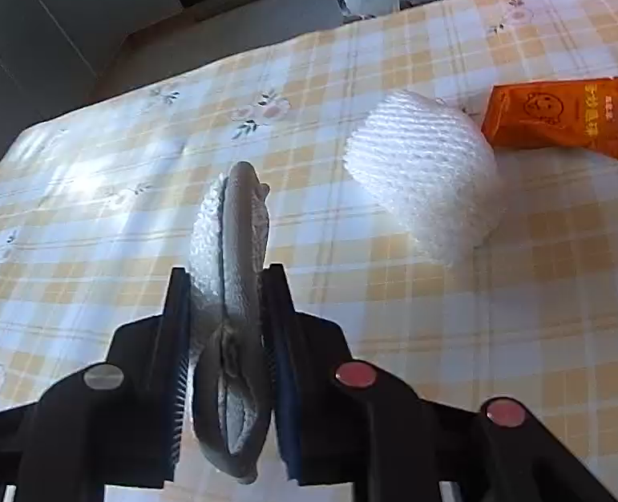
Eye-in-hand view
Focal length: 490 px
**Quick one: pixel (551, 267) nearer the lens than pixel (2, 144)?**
yes

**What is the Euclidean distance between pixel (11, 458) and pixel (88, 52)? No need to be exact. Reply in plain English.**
My estimate is 211 centimetres.

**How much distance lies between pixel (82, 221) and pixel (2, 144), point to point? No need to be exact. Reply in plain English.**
Roughly 122 centimetres.

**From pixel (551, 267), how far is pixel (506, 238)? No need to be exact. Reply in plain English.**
Straight line: 4 centimetres.

